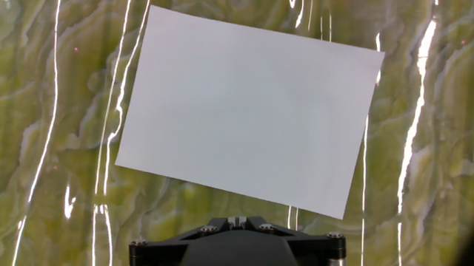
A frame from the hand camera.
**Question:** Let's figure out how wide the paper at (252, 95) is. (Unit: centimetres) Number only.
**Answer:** 21.3

